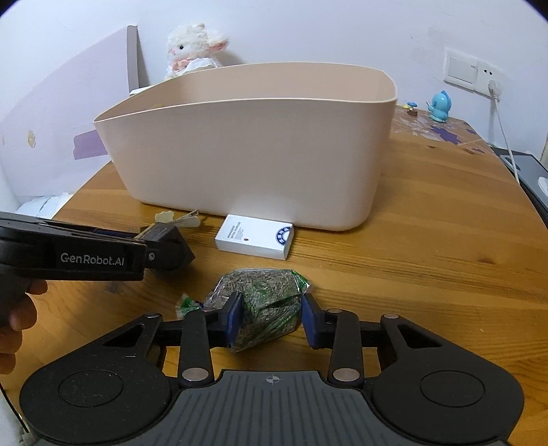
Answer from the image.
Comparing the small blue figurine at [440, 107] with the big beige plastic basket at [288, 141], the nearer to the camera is the big beige plastic basket.
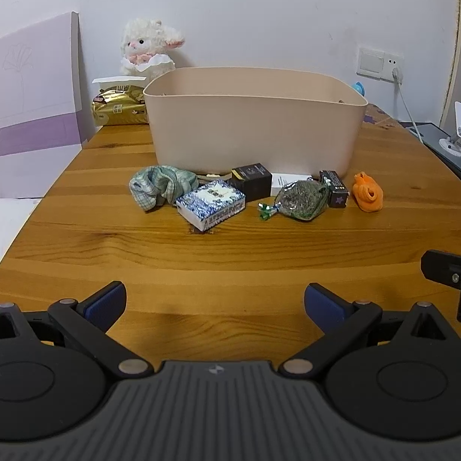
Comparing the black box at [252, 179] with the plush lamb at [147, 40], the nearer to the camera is the black box.
